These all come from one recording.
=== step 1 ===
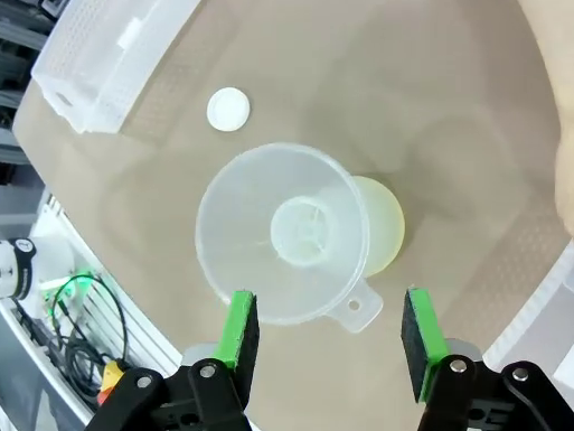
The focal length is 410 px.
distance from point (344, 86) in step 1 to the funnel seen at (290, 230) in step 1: 22.7 cm.
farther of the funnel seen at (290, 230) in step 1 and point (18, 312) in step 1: Point (18, 312) in step 1.
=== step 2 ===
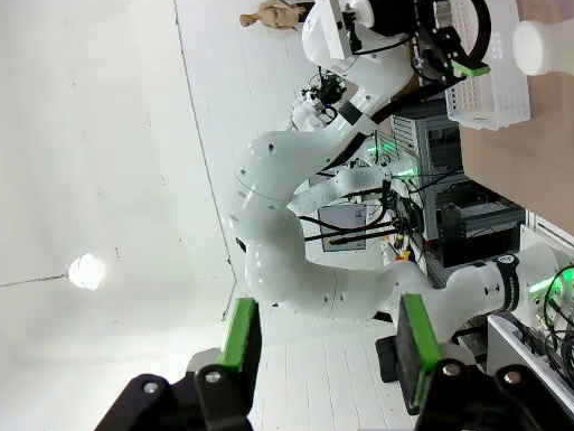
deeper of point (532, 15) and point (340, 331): Point (340, 331).
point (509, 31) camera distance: 52.6 cm.
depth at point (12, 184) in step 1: 208.2 cm.
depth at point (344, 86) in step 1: 43.0 cm.
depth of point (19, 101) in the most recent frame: 399.0 cm.
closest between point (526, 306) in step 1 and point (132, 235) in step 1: Point (526, 306) in step 1.
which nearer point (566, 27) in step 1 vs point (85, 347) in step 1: Point (566, 27) in step 1.
